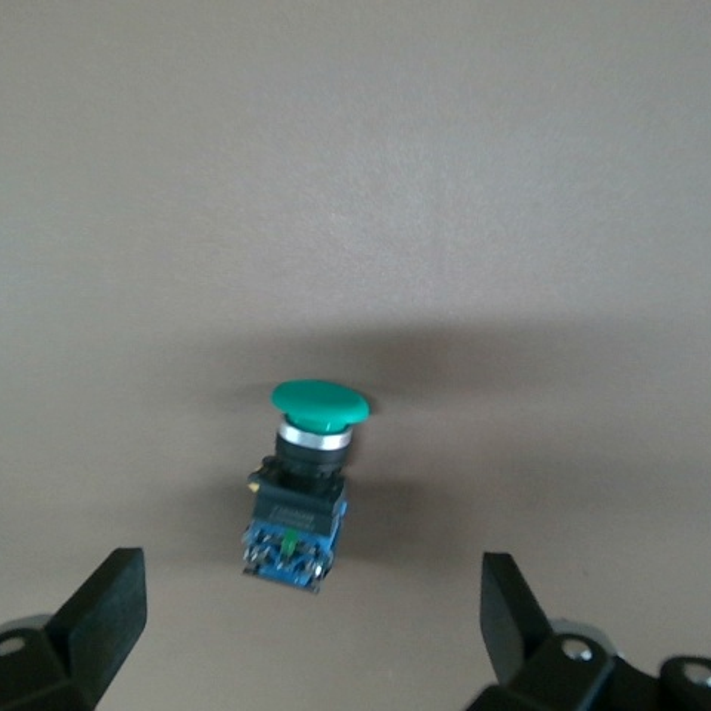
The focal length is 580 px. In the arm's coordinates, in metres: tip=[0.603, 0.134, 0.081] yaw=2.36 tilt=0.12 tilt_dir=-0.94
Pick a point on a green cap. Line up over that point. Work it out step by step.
Green cap: at (317, 406)
Going straight down, the gripper lands at: (347, 488)
Error right in the picture: about -0.009 m
Error up in the picture: about 0.036 m
Picture right, in the arm's axes = (cos(yaw), sin(yaw)) = (cos(2.36), sin(2.36)) = (-0.710, 0.704)
Picture up, in the arm's axes = (-sin(yaw), cos(yaw)) = (-0.704, -0.710)
Move = error right * picture right + error up * picture up = -0.009 * (-0.710, 0.704) + 0.036 * (-0.704, -0.710) = (-0.019, -0.032) m
New position = tip + move = (0.603, 0.134) + (-0.019, -0.032) = (0.584, 0.102) m
Length of the move = sqrt((-0.019)^2 + (-0.032)^2) = 0.037 m
Lined up already (within 0.02 m)? 0.037 >= 0.02, so no
